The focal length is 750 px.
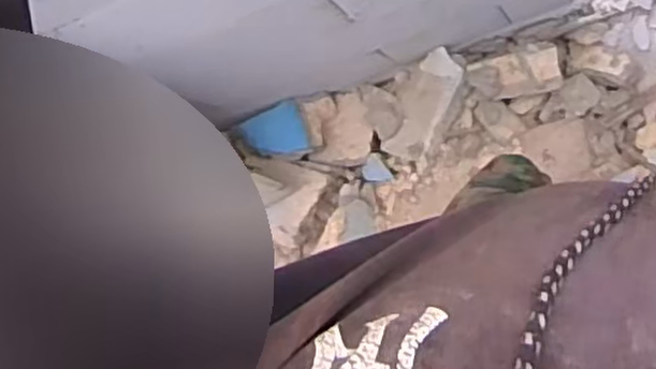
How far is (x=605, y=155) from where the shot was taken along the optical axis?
146.5 cm

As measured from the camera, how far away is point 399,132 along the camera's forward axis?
5.103ft

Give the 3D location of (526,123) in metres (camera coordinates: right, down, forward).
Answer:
(0.399, -0.122, 1.481)

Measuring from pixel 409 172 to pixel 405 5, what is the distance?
16.38 inches

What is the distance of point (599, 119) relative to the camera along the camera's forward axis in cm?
146.6

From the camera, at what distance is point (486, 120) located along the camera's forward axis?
150.4 cm

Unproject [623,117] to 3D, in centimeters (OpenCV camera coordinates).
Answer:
(59.0, -13.4, 145.8)

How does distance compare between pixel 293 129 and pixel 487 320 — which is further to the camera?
pixel 293 129

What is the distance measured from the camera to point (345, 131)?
1.614 meters

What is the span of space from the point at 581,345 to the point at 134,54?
3.088 feet

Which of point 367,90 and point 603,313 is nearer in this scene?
point 603,313

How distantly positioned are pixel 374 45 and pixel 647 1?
560 mm

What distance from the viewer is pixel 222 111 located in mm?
1417

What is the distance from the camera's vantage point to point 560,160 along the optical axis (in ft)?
4.839

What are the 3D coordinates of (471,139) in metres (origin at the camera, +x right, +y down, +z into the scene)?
(0.295, -0.091, 1.518)

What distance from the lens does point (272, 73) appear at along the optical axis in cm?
133.2

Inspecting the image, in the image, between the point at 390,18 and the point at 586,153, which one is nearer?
the point at 390,18

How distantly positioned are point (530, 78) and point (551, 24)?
200 mm

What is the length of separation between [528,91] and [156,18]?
714 millimetres

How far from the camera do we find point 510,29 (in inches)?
61.15

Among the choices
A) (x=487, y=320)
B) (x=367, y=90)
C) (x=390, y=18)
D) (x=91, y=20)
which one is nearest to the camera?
(x=487, y=320)

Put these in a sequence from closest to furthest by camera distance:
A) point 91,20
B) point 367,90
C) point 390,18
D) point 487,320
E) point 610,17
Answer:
point 487,320, point 91,20, point 390,18, point 610,17, point 367,90

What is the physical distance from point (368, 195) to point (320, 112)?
20.5 cm
